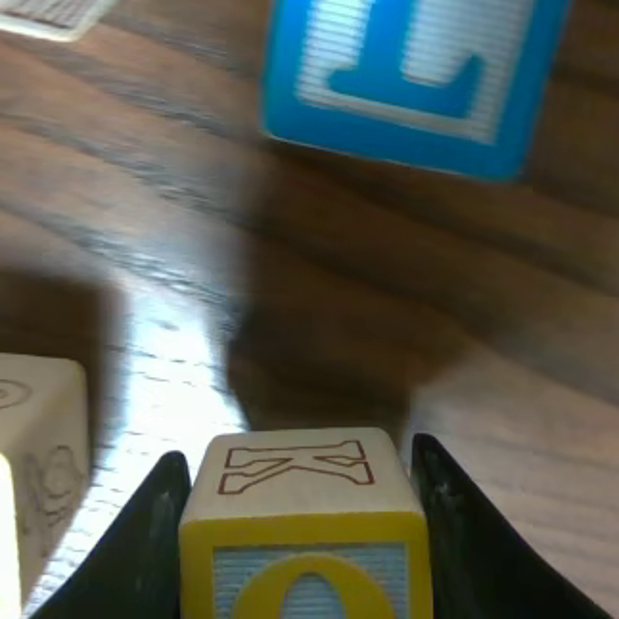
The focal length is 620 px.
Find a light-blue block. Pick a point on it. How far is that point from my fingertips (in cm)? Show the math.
Where the fingertips would meet: pixel (280, 499), depth ≈ 9.5 cm
Light-blue block: pixel (416, 25), depth ≈ 6.5 cm
Ahead = object depth - fingertip depth = 6.5 - 9.5 = -3.0 cm
Right of the fingertips ≈ 1.4 cm
Down from the fingertips ≈ -6.0 cm
Straight-line distance = √(ahead² + right² + down²) = √((-3.0)² + 1.4² + (-6.0)²) = 6.9 cm
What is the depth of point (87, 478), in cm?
11.5
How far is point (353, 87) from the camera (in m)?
0.07
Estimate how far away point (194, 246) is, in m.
0.10
